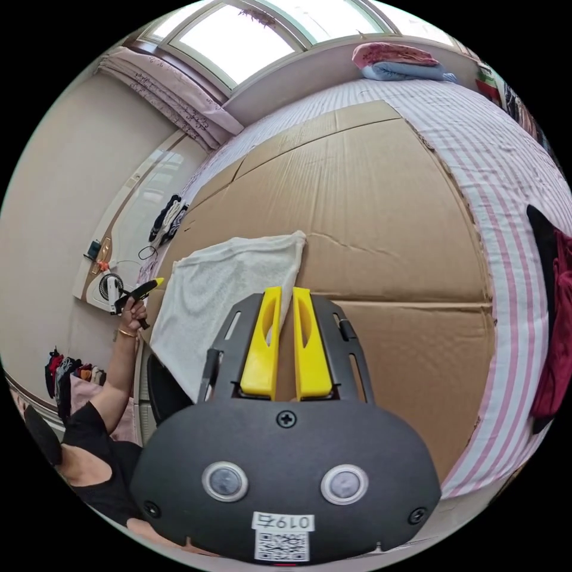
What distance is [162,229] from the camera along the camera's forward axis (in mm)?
2370

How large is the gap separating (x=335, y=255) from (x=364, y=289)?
17.1cm

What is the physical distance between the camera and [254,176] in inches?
50.17

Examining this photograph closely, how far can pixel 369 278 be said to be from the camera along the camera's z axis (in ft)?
1.57

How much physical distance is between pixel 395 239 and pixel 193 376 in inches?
46.98

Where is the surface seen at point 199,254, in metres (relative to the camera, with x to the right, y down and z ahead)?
(-0.699, -0.320, 1.215)

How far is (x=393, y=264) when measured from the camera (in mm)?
440

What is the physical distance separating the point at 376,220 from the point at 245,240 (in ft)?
2.21

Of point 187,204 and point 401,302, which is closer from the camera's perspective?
point 401,302

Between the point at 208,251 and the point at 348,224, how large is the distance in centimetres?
99.8

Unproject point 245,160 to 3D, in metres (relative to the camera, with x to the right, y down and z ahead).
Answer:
(-0.514, -1.679, 1.657)

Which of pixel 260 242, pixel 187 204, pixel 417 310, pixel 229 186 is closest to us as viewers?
pixel 417 310

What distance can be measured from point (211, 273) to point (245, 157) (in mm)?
1818

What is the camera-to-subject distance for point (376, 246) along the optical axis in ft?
1.60

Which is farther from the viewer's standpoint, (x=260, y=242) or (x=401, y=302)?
(x=260, y=242)

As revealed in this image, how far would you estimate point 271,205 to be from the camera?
92.1cm

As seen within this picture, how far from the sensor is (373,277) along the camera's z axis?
1.544ft

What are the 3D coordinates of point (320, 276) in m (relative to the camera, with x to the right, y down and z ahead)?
(0.124, -0.063, 0.583)

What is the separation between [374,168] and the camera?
1.896 ft

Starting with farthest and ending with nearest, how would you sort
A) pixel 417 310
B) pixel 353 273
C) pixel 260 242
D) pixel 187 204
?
pixel 187 204 > pixel 260 242 > pixel 353 273 > pixel 417 310

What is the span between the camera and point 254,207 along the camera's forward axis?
103.9 cm

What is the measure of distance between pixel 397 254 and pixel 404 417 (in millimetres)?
480

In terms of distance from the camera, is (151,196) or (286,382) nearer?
(286,382)
